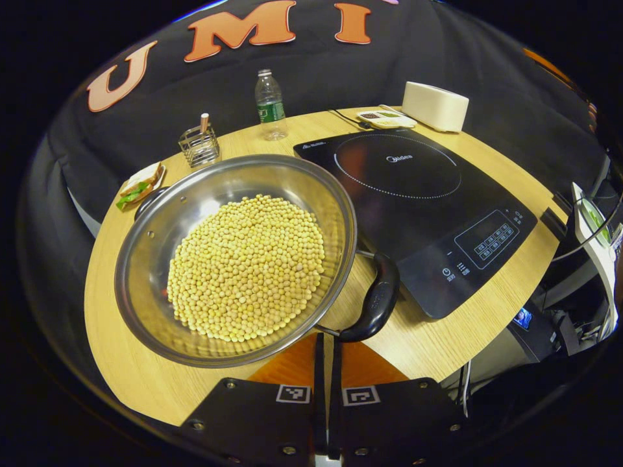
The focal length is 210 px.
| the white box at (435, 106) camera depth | 14.4 in |
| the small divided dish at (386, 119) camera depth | 17.7 in |
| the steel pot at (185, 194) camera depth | 9.4 in |
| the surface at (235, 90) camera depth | 18.0 in |
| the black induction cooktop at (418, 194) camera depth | 8.3 in |
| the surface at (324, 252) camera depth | 7.8 in |
